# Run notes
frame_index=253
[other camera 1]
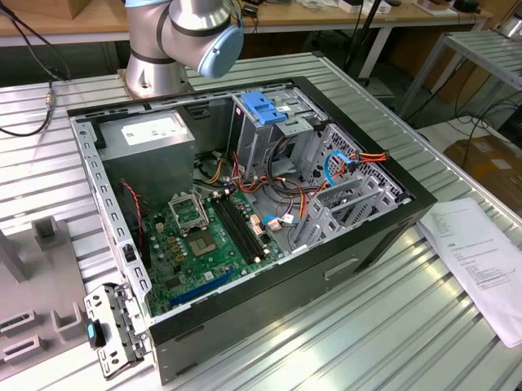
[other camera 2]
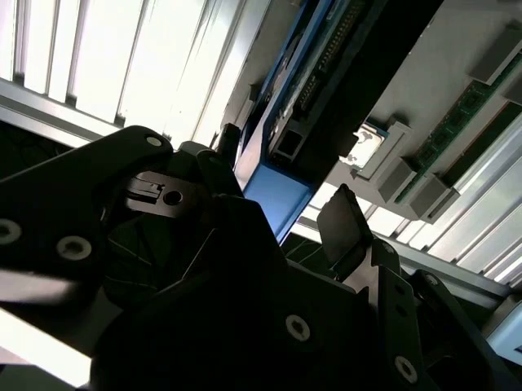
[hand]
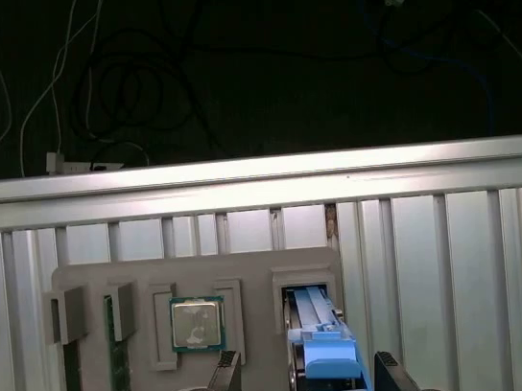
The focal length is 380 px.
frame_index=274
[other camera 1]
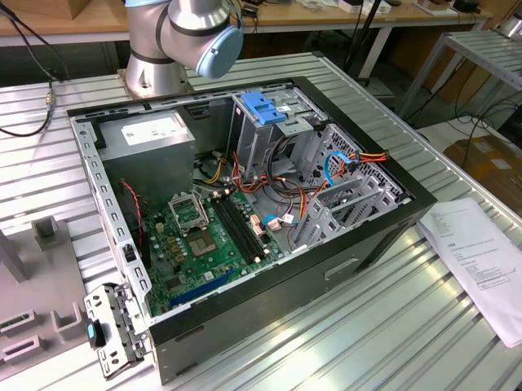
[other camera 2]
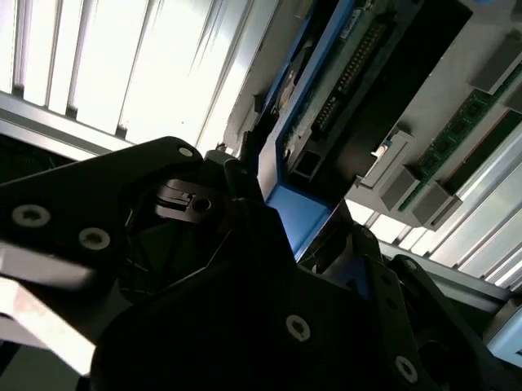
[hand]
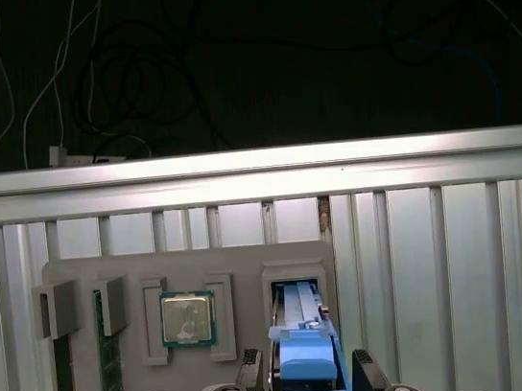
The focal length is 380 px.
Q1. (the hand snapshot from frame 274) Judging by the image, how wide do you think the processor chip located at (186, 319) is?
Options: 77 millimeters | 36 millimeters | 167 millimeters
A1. 36 millimeters

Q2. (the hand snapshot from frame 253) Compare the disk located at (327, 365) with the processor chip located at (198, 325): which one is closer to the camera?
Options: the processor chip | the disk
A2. the disk

